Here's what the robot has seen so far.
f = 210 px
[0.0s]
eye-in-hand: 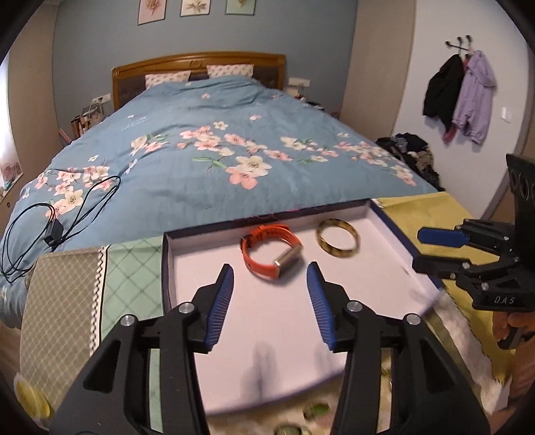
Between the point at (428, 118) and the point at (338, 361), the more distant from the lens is the point at (428, 118).
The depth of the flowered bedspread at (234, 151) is 21.8 in.
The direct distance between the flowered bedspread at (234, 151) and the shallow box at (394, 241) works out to 18.2 in.
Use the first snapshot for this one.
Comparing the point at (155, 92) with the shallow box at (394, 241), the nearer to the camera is the shallow box at (394, 241).
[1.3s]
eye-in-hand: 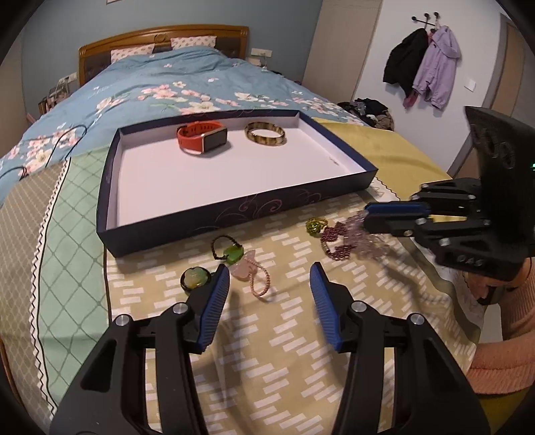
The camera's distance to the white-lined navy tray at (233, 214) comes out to 6.3 in.
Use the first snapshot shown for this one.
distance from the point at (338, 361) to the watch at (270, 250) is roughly 5.7 in
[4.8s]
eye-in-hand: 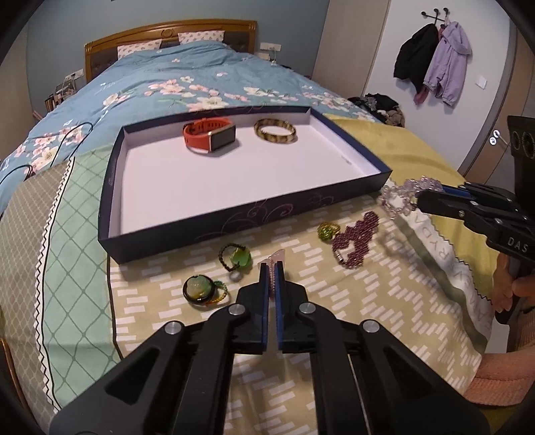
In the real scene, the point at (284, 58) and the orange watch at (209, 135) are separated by 97.7 in, point to point.
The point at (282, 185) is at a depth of 8.1 in.
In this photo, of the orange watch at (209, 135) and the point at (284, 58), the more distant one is the point at (284, 58).
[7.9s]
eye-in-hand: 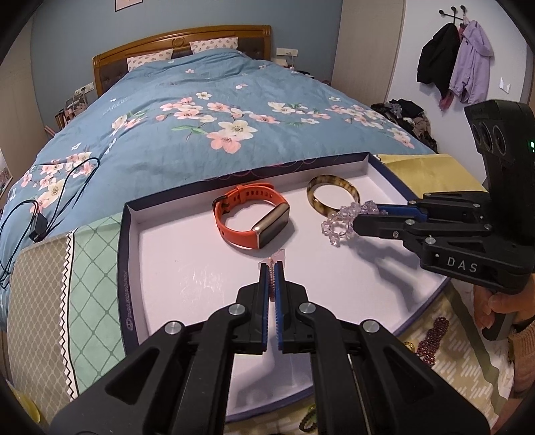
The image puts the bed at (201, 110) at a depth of 19.8 in.
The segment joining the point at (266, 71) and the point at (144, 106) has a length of 37.3 in.
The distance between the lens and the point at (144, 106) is 20.8 in.
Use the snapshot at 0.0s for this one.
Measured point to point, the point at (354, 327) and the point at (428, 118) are 76.4 in apart.
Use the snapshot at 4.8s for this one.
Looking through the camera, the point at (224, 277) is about 5.3 in away.
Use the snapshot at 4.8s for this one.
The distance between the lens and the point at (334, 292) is 5.5 in.
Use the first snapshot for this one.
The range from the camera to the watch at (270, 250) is 9.4 in.
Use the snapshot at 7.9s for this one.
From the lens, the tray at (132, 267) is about 5.4 in away.
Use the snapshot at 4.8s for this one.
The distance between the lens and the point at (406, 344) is 4.4 in.
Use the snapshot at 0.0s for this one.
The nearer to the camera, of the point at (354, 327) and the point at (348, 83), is the point at (354, 327).
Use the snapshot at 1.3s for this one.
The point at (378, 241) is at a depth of 7.5 in.
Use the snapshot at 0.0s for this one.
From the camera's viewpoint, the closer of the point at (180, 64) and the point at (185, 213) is the point at (185, 213).
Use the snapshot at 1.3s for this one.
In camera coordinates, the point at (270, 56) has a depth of 74.6 in.
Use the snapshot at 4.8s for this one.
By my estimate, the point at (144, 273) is 4.9 in from the camera.
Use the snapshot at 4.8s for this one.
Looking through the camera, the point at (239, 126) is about 10.9 in away.
